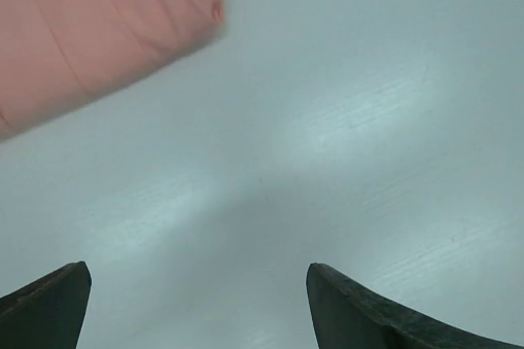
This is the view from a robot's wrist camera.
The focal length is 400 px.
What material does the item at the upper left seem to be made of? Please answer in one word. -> Fabric
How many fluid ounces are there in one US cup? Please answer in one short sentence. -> There are eight US fluid ounces in one US cup.
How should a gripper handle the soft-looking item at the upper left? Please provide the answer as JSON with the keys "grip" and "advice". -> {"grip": "gentle", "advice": "Pinch an edge of the item lightly and lift it slowly so that it keeps its shape."}
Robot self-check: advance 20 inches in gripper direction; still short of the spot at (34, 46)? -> no
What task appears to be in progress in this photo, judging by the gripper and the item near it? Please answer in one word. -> Grasping
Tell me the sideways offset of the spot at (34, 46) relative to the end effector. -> left: 4.6 inches
